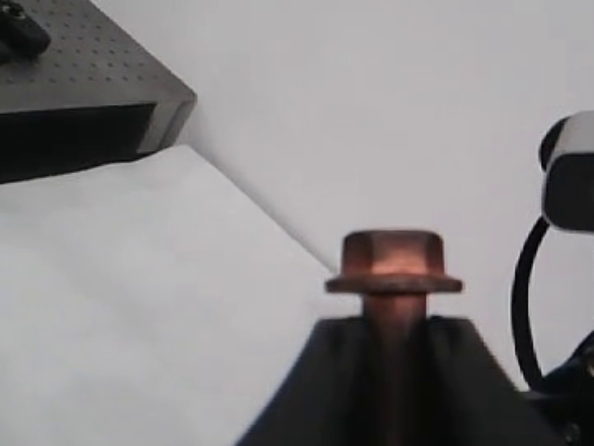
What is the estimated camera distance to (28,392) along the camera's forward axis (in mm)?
589

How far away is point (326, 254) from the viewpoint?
0.915 metres

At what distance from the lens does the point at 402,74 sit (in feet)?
2.711

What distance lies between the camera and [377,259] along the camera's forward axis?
110mm

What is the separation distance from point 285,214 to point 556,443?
85.7 cm

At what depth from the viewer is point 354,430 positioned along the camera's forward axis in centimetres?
10.0

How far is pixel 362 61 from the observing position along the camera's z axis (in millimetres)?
848

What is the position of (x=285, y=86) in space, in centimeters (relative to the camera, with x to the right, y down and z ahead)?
(-1.3, -15.3, 90.8)

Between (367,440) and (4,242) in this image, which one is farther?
(4,242)

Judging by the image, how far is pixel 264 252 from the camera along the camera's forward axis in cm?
87.4

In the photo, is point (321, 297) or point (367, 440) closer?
point (367, 440)

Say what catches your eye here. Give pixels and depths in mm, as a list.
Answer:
- bolt (394,269): 109 mm

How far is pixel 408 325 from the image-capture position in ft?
0.360

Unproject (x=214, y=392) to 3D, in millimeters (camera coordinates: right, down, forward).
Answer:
(-64, 135, 675)

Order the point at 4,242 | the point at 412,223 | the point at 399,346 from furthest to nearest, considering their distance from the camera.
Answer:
the point at 412,223, the point at 4,242, the point at 399,346

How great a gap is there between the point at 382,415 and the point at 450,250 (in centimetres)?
74.0

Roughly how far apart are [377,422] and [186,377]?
1.902ft

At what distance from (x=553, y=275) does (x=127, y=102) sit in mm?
473
